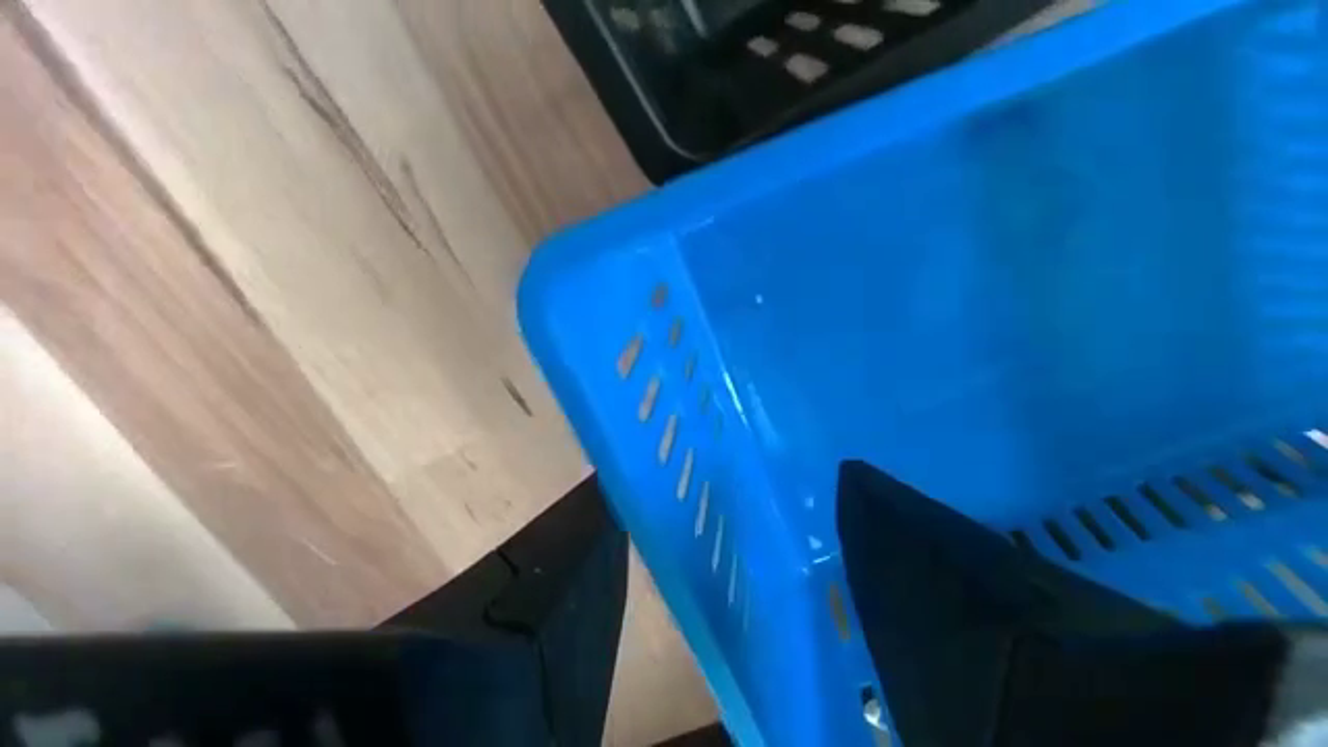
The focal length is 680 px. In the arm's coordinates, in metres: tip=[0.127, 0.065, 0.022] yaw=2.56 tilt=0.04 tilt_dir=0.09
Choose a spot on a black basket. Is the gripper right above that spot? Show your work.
Black basket: at (712, 71)
Where the gripper would land: (739, 421)
Error right in the picture ~ -0.007 m
Error up in the picture ~ 0.063 m
Picture right, in the arm's axes = (cos(yaw), sin(yaw)) = (cos(2.56), sin(2.56)) = (-0.836, 0.549)
Picture up, in the arm's axes = (-sin(yaw), cos(yaw)) = (-0.549, -0.836)
Move = error right * picture right + error up * picture up = -0.007 * (-0.836, 0.549) + 0.063 * (-0.549, -0.836) = (-0.029, -0.057) m
New position = tip + move = (0.127, 0.065) + (-0.029, -0.057) = (0.098, 0.008) m
Distance to move = sqrt((-0.029)**2 + (-0.057)**2) = 0.064 m
Lined up (within 0.02 m)? 0.064 >= 0.02, so no
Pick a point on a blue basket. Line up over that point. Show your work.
Blue basket: at (980, 291)
Where the gripper would land: (739, 421)
Error right in the picture ~ 0.047 m
Error up in the picture ~ 0.023 m
Picture right, in the arm's axes = (cos(yaw), sin(yaw)) = (cos(2.56), sin(2.56)) = (-0.836, 0.549)
Picture up, in the arm's axes = (-sin(yaw), cos(yaw)) = (-0.549, -0.836)
Move = error right * picture right + error up * picture up = 0.047 * (-0.836, 0.549) + 0.023 * (-0.549, -0.836) = (-0.052, 0.007) m
New position = tip + move = (0.127, 0.065) + (-0.052, 0.007) = (0.075, 0.072) m
Distance to move = sqrt((-0.052)**2 + 0.007**2) = 0.052 m
Lined up before the move (within 0.02 m)? 0.052 >= 0.02, so no
